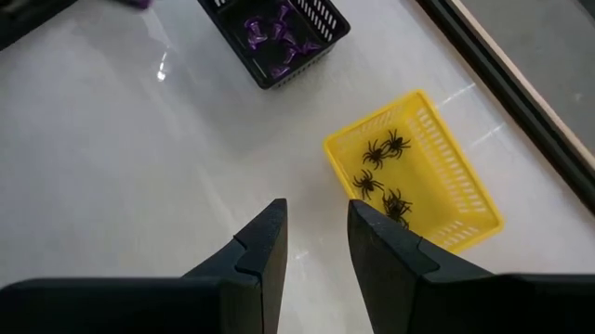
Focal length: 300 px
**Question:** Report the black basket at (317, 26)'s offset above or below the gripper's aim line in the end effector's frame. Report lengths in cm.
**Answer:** up: 9 cm

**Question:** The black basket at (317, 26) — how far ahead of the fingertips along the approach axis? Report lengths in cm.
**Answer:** 29 cm

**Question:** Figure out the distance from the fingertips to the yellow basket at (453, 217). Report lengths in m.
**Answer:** 0.27 m

